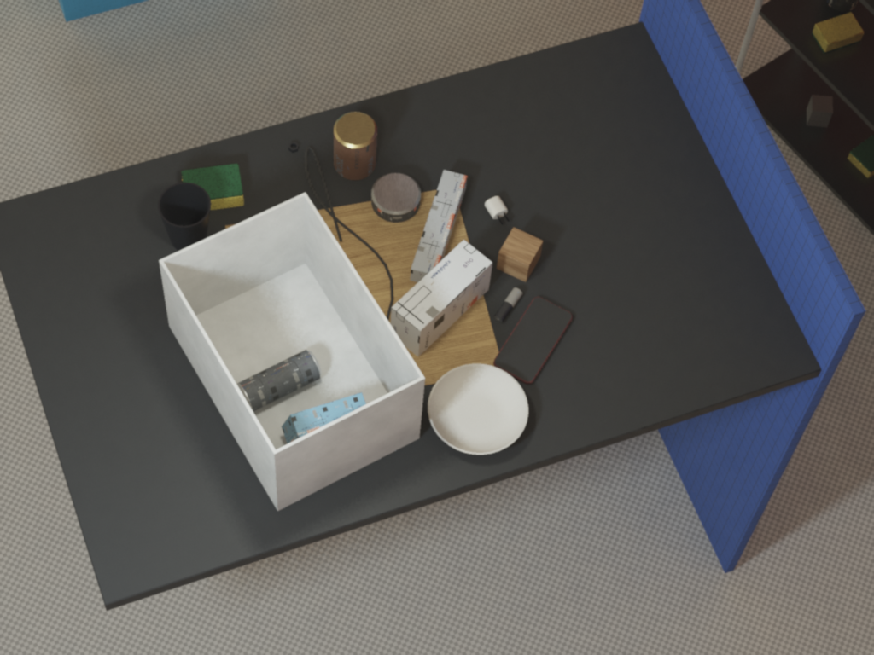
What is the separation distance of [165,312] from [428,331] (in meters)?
0.45

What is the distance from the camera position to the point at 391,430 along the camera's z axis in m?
3.08

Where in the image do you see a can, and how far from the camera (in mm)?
(395, 197), 3344 mm

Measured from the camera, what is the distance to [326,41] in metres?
4.68

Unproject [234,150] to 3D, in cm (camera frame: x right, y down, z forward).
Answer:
(-35.5, -31.0, 341.7)

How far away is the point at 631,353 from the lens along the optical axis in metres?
3.27

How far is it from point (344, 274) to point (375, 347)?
13.0 centimetres

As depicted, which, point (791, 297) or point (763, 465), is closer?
point (791, 297)

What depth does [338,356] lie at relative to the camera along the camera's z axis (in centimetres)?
323.2

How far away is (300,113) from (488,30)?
1.690ft

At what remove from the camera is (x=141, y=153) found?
450.4 centimetres

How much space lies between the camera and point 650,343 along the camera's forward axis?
3278 mm

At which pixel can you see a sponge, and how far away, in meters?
(218,184), 3.336 meters

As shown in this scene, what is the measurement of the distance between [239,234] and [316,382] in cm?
28.3

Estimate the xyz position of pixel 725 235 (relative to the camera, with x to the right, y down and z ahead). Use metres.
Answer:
(0.500, -0.159, 3.384)

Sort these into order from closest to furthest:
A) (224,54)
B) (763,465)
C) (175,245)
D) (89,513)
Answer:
(89,513)
(175,245)
(763,465)
(224,54)

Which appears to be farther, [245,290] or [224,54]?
[224,54]

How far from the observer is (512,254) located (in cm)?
328.0

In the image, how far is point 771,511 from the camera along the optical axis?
416.0 centimetres
